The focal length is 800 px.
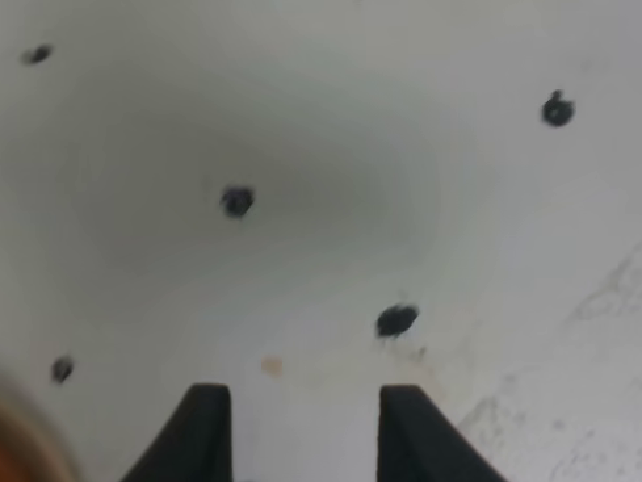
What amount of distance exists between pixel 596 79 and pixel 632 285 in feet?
0.208

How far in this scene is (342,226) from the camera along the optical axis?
9.98 inches

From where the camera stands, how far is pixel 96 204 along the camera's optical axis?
26.3 centimetres

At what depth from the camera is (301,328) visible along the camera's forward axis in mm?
248

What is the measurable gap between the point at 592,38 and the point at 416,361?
11.3cm

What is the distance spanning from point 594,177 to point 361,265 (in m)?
0.075

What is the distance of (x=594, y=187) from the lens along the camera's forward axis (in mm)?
247

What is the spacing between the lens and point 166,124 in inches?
10.37

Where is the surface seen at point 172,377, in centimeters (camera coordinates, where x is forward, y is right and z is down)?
(24.9, -4.6, 4.2)

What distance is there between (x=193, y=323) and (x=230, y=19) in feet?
0.334

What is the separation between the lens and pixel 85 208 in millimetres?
263

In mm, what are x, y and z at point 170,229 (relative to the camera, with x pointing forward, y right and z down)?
(258, -49, -4)

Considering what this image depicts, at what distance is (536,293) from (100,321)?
13.5cm

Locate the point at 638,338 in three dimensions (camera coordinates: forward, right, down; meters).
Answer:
(0.241, 0.092, 0.028)

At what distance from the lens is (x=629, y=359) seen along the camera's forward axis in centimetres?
24.1

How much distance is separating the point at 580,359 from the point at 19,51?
8.19 inches

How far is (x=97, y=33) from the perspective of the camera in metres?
0.269

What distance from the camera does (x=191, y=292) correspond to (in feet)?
0.833
